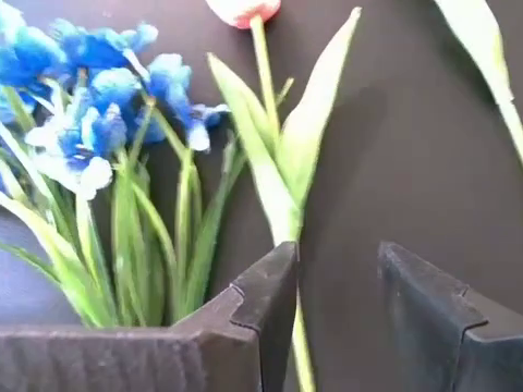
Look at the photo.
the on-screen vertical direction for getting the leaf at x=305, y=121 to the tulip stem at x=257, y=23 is up
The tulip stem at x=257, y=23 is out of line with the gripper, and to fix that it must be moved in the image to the right.
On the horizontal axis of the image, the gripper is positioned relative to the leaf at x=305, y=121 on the right.
